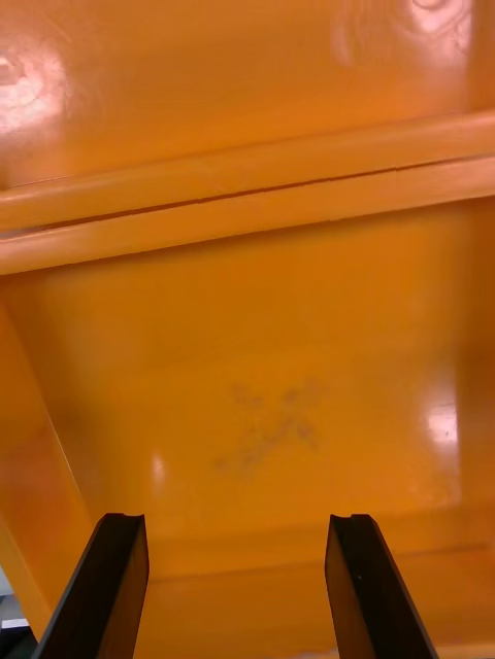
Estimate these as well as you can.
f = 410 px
| the bin seen at (258, 340) camera distance (meters) | 0.250 |
| the surface at (18, 544) camera depth (meters) | 0.226 |
| camera range to the surface at (358, 323) (meters) | 0.247 |
| the surface at (239, 498) observed depth (meters) | 0.294 |
